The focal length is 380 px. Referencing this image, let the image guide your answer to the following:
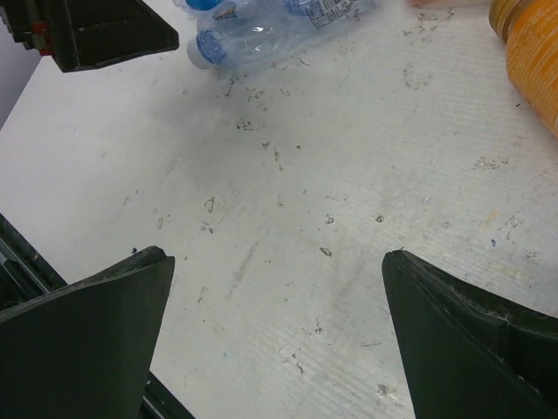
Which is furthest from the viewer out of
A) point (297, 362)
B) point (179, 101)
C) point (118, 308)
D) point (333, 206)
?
point (179, 101)

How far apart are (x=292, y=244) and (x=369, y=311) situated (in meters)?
0.076

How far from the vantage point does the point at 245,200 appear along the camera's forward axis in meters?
0.327

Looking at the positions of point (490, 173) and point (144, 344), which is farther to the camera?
point (490, 173)

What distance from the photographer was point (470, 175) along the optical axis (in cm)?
24.4

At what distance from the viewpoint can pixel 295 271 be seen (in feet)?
0.931

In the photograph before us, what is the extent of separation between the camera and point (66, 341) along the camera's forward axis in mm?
78

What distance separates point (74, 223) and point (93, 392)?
0.397 meters

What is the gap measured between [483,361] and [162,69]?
0.449 metres

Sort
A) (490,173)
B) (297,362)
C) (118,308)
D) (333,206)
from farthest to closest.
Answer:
(333,206), (297,362), (490,173), (118,308)

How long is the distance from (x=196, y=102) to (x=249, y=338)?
0.241 metres

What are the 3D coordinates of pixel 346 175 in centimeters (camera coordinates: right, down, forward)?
(5.1, -2.5, 28.8)

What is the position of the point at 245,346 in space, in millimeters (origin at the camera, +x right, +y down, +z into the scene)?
(-25, 102, 286)

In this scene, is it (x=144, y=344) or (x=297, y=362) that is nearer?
(x=144, y=344)

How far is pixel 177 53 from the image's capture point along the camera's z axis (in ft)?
1.439

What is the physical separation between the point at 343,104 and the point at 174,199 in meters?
0.180

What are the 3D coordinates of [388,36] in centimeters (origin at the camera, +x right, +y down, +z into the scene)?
(8.9, -13.9, 30.6)

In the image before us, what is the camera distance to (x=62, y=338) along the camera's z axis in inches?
3.03

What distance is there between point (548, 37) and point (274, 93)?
21.2 centimetres

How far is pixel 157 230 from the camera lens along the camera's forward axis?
0.368 m

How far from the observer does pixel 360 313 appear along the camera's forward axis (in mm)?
252

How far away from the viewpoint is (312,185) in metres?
0.300

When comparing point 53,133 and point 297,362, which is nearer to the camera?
point 297,362
